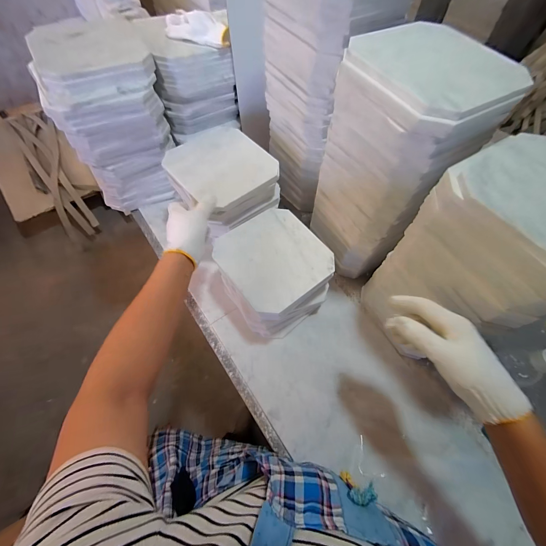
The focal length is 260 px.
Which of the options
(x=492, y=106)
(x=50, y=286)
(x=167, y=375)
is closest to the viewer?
(x=492, y=106)

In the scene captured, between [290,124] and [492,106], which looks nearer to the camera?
[492,106]

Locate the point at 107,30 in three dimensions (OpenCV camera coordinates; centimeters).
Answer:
(-35.2, -51.6, 55.4)

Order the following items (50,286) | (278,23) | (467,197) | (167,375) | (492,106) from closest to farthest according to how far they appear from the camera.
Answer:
(467,197) < (492,106) < (278,23) < (167,375) < (50,286)

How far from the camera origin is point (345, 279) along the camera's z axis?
2.230 ft

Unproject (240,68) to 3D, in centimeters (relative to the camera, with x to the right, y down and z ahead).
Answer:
(-7.9, -49.1, 62.7)

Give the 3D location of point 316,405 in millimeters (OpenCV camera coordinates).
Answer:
(87, 263, 520)

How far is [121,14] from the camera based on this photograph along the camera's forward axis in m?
1.26

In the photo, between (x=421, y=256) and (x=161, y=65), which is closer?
(x=421, y=256)

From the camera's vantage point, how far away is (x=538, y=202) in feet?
0.95

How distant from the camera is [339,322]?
1.972ft

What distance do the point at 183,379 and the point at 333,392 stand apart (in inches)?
38.17

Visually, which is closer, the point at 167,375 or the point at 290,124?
the point at 290,124

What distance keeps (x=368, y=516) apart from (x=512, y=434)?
6.71 inches

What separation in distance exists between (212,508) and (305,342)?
0.39 m

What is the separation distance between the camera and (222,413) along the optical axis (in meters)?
1.23

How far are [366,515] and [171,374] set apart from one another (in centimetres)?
122.7

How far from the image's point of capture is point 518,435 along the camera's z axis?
26.3 centimetres

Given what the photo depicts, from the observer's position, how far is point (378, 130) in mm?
355

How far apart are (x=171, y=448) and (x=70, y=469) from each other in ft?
1.50

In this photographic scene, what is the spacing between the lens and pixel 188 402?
4.081ft

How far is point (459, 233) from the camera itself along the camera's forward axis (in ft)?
1.04

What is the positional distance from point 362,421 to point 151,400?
1.09 metres
